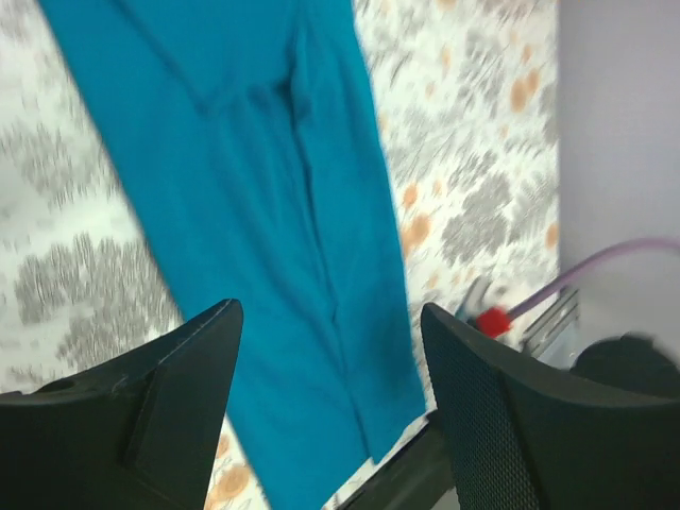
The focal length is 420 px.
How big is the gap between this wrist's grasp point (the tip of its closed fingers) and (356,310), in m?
0.244

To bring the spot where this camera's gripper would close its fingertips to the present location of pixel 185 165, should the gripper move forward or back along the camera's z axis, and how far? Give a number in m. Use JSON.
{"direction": "forward", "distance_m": 0.119}

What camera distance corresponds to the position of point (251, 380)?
32.9cm

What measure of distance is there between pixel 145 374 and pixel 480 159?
482mm

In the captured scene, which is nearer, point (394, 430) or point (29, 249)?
point (29, 249)

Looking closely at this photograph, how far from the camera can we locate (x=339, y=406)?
1.307 ft

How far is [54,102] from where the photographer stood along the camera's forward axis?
223mm

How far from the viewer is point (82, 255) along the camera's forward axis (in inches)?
9.57

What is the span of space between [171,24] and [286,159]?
113 millimetres

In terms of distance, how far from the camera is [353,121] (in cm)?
35.0

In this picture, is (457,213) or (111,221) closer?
(111,221)

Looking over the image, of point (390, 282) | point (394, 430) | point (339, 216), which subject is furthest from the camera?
point (394, 430)

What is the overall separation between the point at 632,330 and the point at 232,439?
0.700 meters

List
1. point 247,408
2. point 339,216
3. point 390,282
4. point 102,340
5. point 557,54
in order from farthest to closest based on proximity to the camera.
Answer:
point 557,54
point 390,282
point 339,216
point 247,408
point 102,340

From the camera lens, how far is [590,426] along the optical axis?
5.0 cm

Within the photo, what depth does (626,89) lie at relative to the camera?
557 millimetres

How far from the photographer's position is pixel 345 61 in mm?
327

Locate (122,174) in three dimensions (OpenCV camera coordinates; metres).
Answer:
(-0.124, -0.050, 0.246)

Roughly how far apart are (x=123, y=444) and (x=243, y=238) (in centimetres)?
24.0

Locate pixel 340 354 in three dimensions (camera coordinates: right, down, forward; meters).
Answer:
(0.008, 0.088, 0.386)

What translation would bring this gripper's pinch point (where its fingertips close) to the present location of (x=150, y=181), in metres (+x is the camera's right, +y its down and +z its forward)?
(-0.110, -0.066, 0.107)

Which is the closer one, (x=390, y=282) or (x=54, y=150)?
(x=54, y=150)

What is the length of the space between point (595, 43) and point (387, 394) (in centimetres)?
54.4

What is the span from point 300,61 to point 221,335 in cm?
24.1

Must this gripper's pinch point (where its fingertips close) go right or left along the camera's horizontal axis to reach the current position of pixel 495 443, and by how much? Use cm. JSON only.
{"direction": "right", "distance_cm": 3.3}

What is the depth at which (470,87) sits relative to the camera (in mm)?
455

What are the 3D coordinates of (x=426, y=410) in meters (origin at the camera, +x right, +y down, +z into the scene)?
(0.112, 0.179, 0.491)
